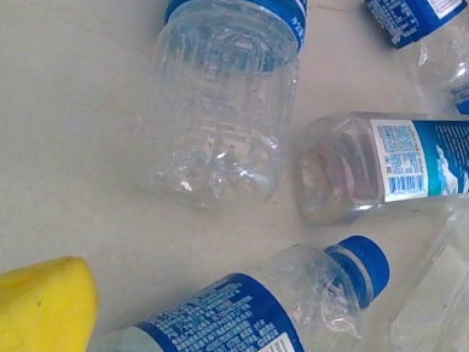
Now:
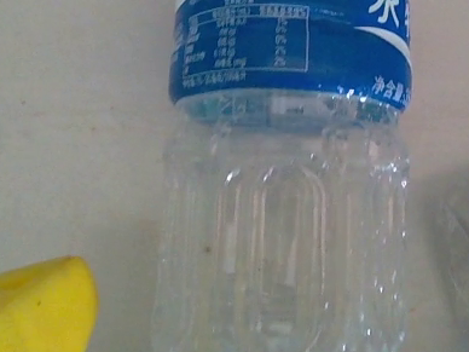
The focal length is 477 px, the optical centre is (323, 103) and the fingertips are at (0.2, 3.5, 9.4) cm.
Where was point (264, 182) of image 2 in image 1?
[233, 43]
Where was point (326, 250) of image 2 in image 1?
[259, 92]
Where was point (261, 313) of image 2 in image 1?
[218, 112]
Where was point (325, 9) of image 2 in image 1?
out of view
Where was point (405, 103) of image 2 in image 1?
[301, 42]
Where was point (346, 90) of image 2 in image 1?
[280, 15]
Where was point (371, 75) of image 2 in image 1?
[292, 14]
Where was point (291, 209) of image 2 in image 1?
[245, 58]
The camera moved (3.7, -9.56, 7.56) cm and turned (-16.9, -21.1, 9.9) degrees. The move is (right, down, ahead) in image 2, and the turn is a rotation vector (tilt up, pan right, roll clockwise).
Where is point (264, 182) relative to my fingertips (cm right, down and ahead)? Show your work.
In image 1: (233, 43)
Lens distortion: small
Without the rotation = (233, 43) rotated by (16.9, 21.1, -9.9) degrees = (388, -108)
Shift in y = -108 - 182 = -290 px
Pixels from centre = -108 - 103 = -211 px
Depth = (focal length * move down - pixels from centre * move ahead) / shift = (477 * (-9.56) - (-211) * 7.56) / (-290) = (-4560.12 - (-1595.16)) / (-290) = -2964.96 / (-290) = 10.2 cm
Right of the camera = (x - centre x) * depth / focal length = (264 - 323) * 10.2 / 477 = -1.3 cm
Down from the camera = (y - centre y) * depth / focal length = (182 - 103) * 10.2 / 477 = 1.7 cm
From the fingertips = (right, down, depth) - fingertips = (-1.3, 1.7, 10.2) - (0.2, 3.5, 9.4) = (-1.5, -1.8, 0.8) cm
Is that point where the fingertips would close? no
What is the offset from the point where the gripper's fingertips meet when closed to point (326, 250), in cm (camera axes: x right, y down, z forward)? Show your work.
In image 1: (259, 92)
Lens distortion: small
Without the rotation = (259, 92) rotated by (16.9, 21.1, -9.9) degrees = (425, -60)
Shift in y = -60 - 250 = -310 px
Pixels from centre = -60 - 103 = -163 px
Depth = (focal length * move down - pixels from centre * move ahead) / shift = (477 * (-9.56) - (-163) * 7.56) / (-310) = (-4560.12 - (-1232.28)) / (-310) = -3327.84 / (-310) = 10.7 cm
Right of the camera = (x - centre x) * depth / focal length = (326 - 323) * 10.7 / 477 = 0.1 cm
Down from the camera = (y - centre y) * depth / focal length = (250 - 103) * 10.7 / 477 = 3.3 cm
From the fingertips = (right, down, depth) - fingertips = (0.1, 3.3, 10.7) - (0.2, 3.5, 9.4) = (-0.1, -0.2, 1.3) cm
Is that point where the fingertips would close? maybe
